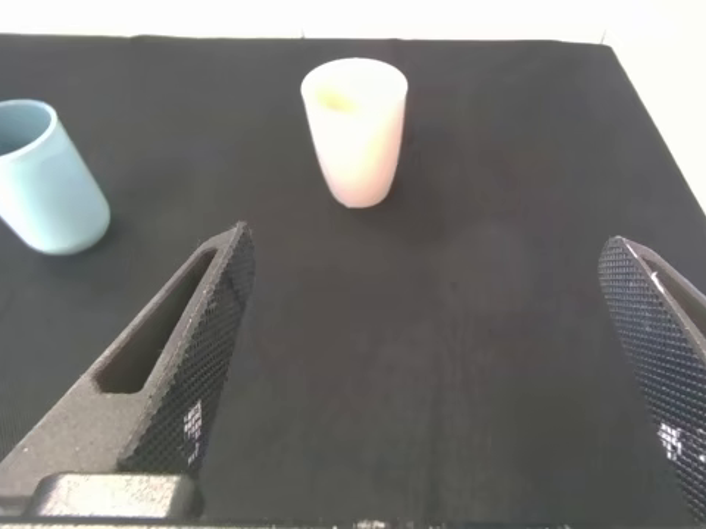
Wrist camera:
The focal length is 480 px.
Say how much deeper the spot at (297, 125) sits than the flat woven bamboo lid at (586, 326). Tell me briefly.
I can't tell, because I don't see any flat woven bamboo lid.
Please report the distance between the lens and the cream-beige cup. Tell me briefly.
Estimated at 35 cm.
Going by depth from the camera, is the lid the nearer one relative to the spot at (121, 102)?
I don't see the lid anywhere in the frame.
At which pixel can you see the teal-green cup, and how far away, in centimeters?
(28, 175), 34 cm
